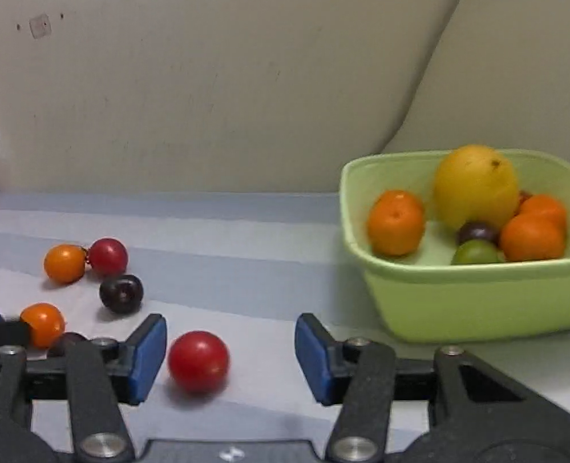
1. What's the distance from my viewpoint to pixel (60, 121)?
452 mm
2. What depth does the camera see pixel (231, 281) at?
277 mm
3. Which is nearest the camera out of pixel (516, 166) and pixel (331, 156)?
pixel (516, 166)
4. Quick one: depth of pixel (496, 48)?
302 mm
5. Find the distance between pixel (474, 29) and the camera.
300 mm
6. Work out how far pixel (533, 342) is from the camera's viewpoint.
186 mm
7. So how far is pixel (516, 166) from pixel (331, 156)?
171 mm
